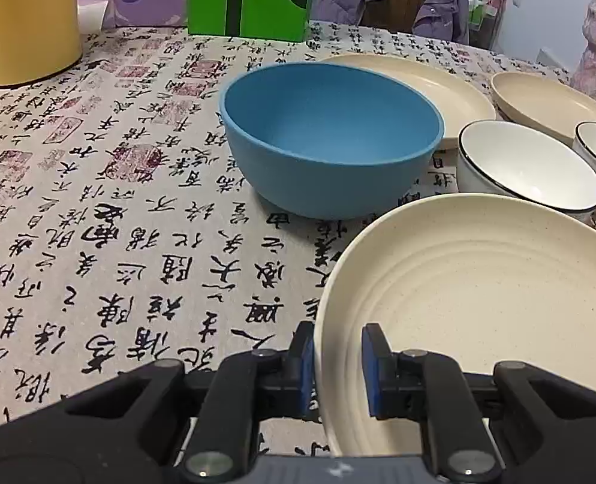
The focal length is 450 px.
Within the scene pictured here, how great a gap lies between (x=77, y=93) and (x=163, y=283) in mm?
293

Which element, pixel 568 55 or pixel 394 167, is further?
pixel 568 55

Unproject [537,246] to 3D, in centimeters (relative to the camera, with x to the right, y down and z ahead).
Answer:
(12.4, 0.3, 21.0)

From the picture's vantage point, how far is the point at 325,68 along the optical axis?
1.103ft

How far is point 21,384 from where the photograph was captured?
0.636 feet

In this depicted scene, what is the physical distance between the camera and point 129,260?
26.5 centimetres

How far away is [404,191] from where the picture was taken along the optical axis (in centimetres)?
27.3

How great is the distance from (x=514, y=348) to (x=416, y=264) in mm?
60

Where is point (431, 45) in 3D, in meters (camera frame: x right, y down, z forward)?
(0.211, -0.316, 0.651)

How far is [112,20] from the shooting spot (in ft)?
1.95

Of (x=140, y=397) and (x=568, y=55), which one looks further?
(x=568, y=55)

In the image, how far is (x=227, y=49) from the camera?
1.732 feet

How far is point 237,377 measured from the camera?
9.1cm

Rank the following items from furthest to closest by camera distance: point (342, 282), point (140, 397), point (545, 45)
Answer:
point (545, 45)
point (342, 282)
point (140, 397)

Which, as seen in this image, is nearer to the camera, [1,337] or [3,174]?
[1,337]

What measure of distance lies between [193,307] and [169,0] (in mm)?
531

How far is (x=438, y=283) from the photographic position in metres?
0.20

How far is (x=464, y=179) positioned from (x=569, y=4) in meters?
1.46

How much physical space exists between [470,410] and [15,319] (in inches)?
9.70

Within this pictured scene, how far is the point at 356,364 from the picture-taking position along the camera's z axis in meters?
0.16

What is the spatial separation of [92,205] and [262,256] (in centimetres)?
13.2

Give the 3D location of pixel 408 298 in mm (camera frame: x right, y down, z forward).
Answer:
(47, 25, 188)

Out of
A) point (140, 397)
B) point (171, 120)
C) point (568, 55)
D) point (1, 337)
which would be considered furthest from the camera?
point (568, 55)
